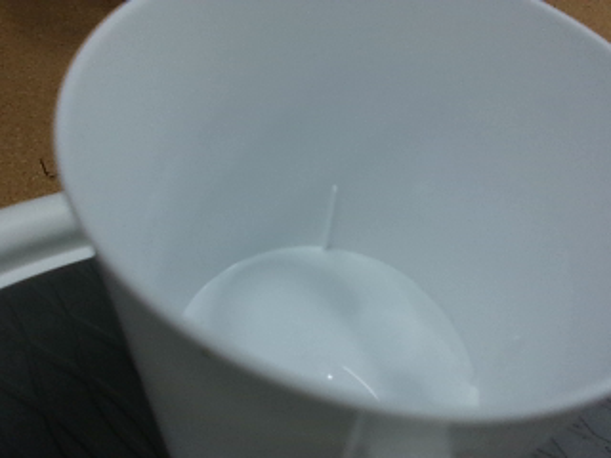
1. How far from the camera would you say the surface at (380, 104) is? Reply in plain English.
The surface at (380, 104) appears at a camera distance of 11 cm.
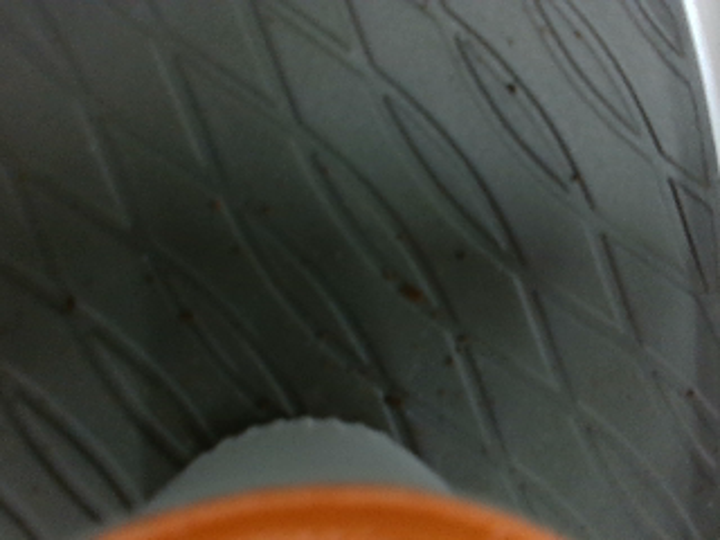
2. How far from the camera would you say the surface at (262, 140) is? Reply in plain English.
The surface at (262, 140) appears at a camera distance of 7 cm.
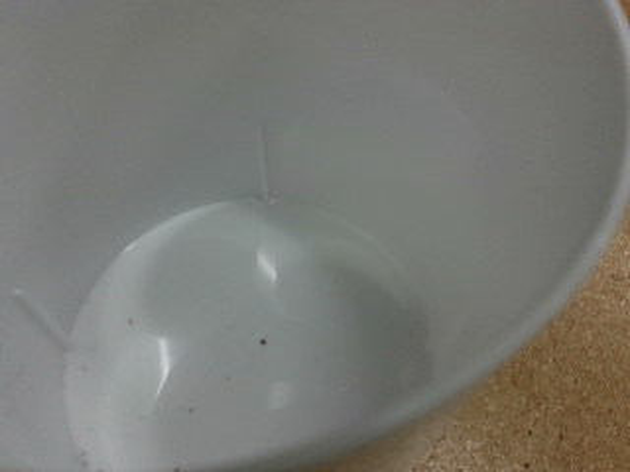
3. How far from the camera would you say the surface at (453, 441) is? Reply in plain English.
The surface at (453, 441) appears at a camera distance of 20 cm.
